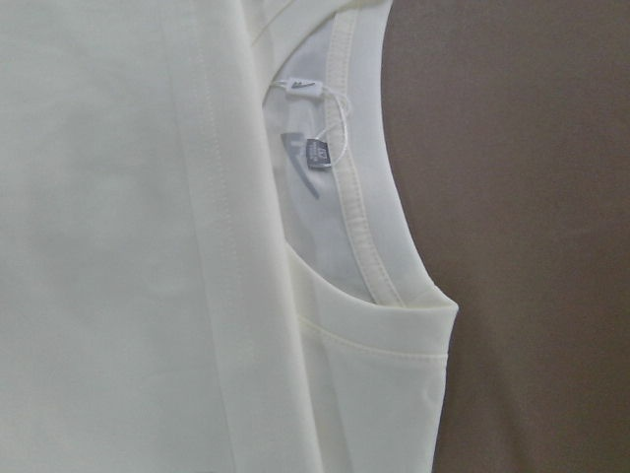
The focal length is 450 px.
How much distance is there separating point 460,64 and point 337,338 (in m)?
0.149

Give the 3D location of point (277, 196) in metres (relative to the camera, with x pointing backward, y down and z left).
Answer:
(-0.219, -0.019, 0.019)

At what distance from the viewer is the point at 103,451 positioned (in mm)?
204

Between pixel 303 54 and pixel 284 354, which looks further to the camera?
pixel 303 54

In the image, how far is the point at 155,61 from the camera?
0.233 meters

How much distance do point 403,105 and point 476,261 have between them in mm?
84

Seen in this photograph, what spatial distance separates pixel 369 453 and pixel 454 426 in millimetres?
39

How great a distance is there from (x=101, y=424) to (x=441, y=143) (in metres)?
0.206

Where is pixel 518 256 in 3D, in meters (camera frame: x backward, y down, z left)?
(-0.212, 0.010, -0.094)

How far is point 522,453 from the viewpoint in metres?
0.197

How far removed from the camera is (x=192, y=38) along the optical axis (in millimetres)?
233

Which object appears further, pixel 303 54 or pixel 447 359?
pixel 303 54

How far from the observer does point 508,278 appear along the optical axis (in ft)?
0.690

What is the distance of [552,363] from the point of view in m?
0.203

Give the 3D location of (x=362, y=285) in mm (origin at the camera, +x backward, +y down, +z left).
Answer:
(-211, 23, -22)

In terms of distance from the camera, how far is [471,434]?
200mm

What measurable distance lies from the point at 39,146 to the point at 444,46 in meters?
0.211

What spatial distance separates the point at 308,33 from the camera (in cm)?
23.3

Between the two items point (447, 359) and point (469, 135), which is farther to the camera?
point (469, 135)

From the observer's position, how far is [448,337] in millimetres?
204

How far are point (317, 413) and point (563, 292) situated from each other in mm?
125
